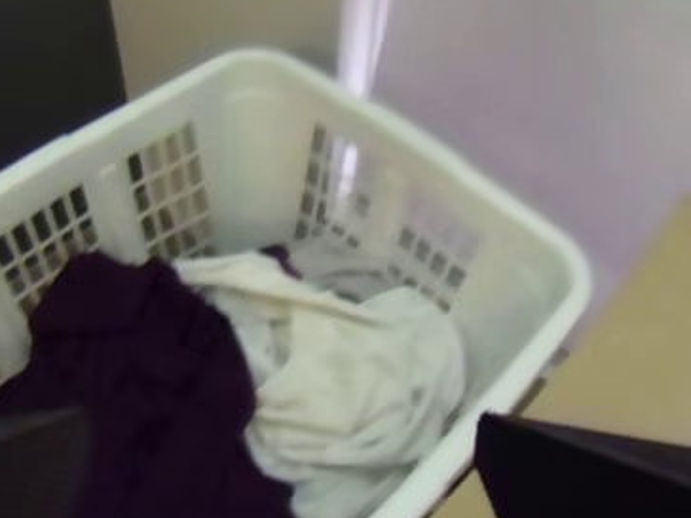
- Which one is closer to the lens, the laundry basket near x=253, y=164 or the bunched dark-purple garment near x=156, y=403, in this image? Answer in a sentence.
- Between the laundry basket near x=253, y=164 and the bunched dark-purple garment near x=156, y=403, the one more in the foreground is the bunched dark-purple garment.
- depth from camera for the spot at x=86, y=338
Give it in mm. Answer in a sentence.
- From where the picture was taken, the spot at x=86, y=338 is about 534 mm away.
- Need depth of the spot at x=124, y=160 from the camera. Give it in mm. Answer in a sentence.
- The distance from the camera to the spot at x=124, y=160 is 568 mm.
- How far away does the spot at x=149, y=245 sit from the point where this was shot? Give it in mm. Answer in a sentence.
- The camera is separated from the spot at x=149, y=245 by 650 mm.
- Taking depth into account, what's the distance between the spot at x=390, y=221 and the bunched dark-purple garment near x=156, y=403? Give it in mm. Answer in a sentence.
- A straight line from the spot at x=390, y=221 to the bunched dark-purple garment near x=156, y=403 would be 273 mm long.
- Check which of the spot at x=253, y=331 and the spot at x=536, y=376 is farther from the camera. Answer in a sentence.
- Of the spot at x=253, y=331 and the spot at x=536, y=376, the more distant from the viewpoint is the spot at x=253, y=331.
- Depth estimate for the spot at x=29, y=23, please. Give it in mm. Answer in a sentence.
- The distance between the lens and the spot at x=29, y=23 is 972 mm.
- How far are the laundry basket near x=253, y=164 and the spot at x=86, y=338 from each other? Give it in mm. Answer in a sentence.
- The actual distance between the laundry basket near x=253, y=164 and the spot at x=86, y=338 is close to 251 mm.
